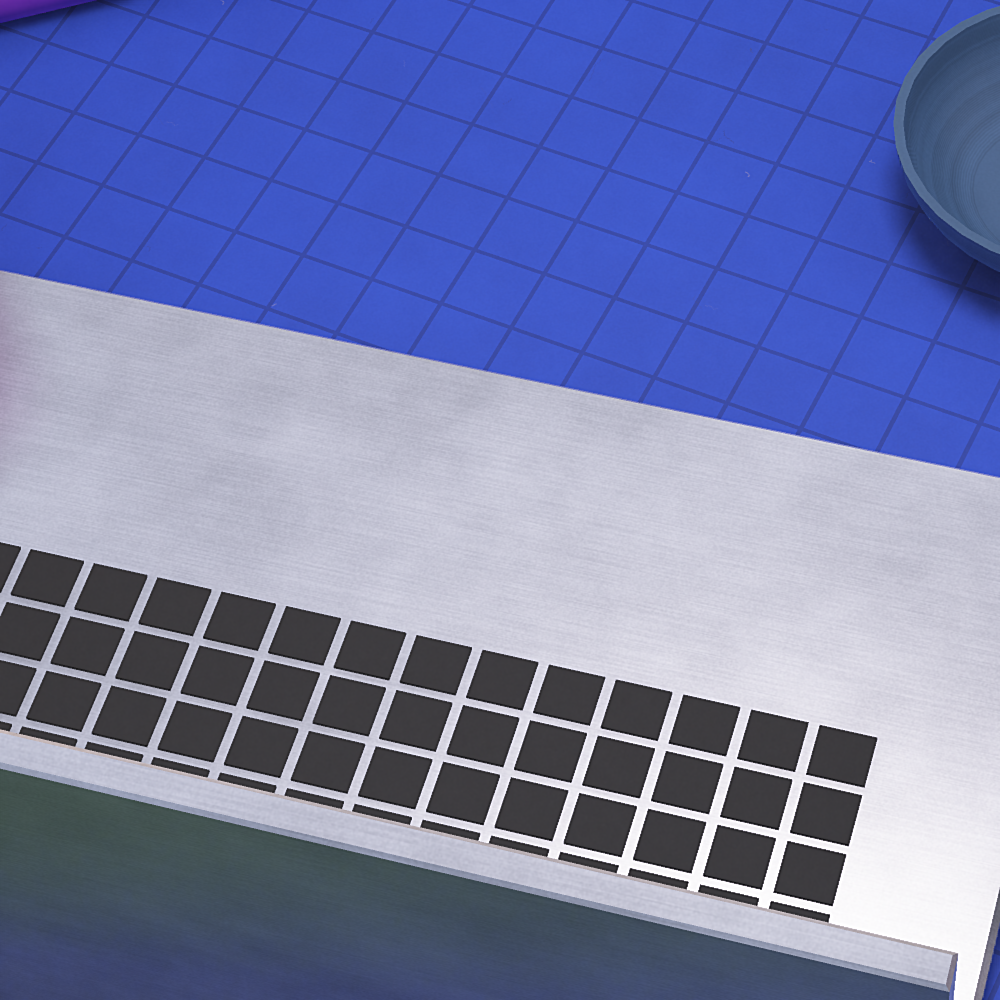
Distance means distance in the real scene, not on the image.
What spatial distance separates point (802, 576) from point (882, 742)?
0.193 ft

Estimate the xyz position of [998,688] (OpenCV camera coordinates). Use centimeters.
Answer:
(13.6, 5.1, 96.2)

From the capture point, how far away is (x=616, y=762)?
950 mm

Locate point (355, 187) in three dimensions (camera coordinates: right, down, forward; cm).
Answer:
(-4.5, -9.7, 109.6)

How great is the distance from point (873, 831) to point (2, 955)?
9.25 inches

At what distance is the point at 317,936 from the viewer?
761mm

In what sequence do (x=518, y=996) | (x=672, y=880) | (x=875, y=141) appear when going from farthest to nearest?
(x=875, y=141)
(x=672, y=880)
(x=518, y=996)

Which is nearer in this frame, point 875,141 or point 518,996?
point 518,996

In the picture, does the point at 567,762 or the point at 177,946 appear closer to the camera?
the point at 177,946

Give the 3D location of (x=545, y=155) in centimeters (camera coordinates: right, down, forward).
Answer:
(1.4, -10.7, 110.2)

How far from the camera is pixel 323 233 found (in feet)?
3.559

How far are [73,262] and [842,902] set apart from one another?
323mm

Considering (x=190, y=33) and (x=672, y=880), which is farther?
(x=190, y=33)

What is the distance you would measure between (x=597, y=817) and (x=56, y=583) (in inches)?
6.69

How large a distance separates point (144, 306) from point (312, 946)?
330 mm

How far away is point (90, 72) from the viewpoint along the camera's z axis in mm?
1129

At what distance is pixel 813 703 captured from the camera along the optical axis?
96.1 cm

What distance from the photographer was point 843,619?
0.978 m

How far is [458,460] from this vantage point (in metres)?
1.015

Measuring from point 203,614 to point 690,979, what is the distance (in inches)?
11.93

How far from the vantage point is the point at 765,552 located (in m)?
0.992

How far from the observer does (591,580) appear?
0.988 meters

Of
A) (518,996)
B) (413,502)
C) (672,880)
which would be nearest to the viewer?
(518,996)
